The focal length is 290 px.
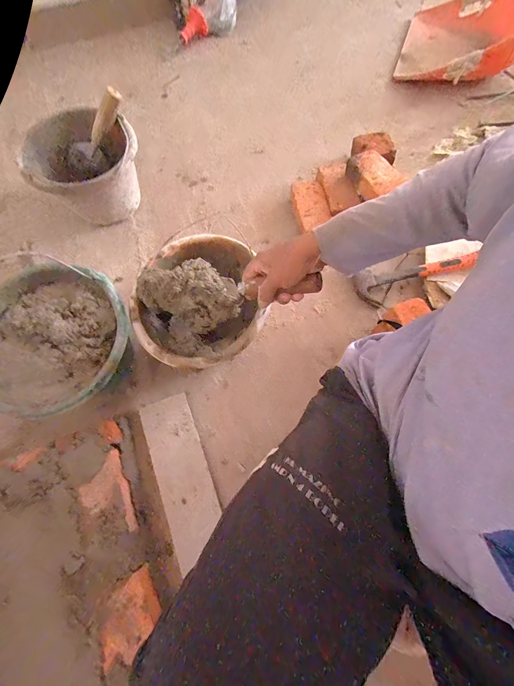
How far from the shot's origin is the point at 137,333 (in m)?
0.49

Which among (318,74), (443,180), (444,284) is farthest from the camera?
(318,74)

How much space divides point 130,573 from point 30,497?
21.9 centimetres

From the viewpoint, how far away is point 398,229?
342 millimetres

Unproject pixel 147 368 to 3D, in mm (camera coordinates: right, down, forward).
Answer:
(-235, 54, 615)

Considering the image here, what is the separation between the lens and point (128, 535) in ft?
1.66

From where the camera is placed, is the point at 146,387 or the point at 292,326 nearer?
the point at 146,387

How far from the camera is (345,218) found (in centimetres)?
35.4

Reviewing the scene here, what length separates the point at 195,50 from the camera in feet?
3.07

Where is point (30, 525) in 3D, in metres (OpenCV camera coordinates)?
(-0.380, 0.306, 0.482)

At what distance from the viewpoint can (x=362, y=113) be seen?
1057mm

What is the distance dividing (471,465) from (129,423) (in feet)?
1.87

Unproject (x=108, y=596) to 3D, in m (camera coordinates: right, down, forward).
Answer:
(-0.230, 0.393, 0.445)

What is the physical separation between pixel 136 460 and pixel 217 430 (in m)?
0.17

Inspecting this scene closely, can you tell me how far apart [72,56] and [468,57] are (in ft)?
3.73

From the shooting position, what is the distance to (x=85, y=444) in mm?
526

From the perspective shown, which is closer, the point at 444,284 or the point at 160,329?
the point at 160,329

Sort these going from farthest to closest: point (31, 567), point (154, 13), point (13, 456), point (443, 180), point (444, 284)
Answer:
point (154, 13) → point (444, 284) → point (13, 456) → point (31, 567) → point (443, 180)

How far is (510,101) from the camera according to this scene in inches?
34.16

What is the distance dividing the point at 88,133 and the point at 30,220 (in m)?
0.27

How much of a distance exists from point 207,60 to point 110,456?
3.976ft

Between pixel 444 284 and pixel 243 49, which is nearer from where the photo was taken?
pixel 444 284

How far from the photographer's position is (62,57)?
2.712ft
